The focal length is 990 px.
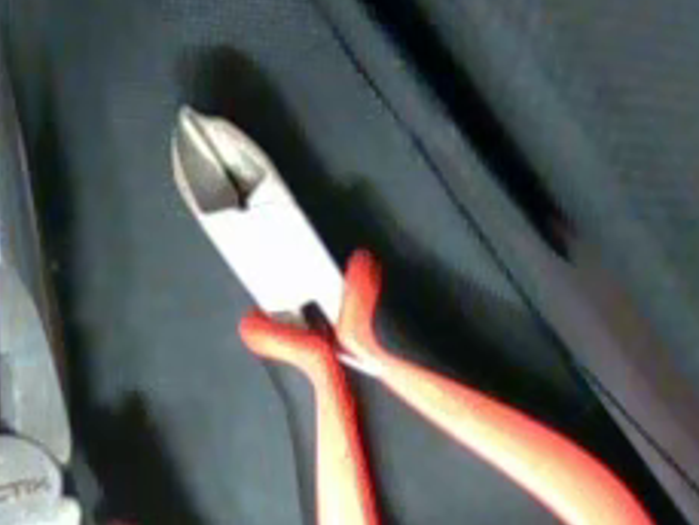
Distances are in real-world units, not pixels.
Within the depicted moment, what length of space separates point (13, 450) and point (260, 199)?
4.9 cm

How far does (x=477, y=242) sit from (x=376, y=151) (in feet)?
0.065

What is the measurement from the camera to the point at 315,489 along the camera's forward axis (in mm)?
148

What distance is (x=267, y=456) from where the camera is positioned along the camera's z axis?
154mm

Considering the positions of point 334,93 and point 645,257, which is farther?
point 334,93

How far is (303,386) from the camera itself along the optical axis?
152mm

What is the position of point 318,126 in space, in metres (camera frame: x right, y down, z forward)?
(-0.005, -0.019, 0.142)

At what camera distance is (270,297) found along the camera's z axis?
5.40 inches

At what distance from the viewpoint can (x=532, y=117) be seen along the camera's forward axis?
0.066m

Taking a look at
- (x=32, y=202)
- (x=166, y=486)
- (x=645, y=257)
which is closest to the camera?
(x=645, y=257)

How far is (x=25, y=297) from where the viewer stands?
13.2 centimetres

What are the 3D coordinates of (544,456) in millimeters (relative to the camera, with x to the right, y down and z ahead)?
(28, 28, 145)

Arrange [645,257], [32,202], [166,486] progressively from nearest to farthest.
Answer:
[645,257] → [32,202] → [166,486]

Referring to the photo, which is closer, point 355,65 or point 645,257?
point 645,257

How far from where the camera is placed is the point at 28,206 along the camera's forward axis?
13.4 cm

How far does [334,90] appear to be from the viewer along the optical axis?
14.0 cm

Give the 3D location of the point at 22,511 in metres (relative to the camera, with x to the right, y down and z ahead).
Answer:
(-0.046, 0.035, 0.134)

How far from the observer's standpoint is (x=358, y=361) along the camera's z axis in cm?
13.9

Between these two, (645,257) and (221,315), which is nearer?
(645,257)

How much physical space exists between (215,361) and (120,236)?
24mm

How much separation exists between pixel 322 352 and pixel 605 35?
0.059 metres

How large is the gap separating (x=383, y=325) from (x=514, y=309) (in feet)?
0.064
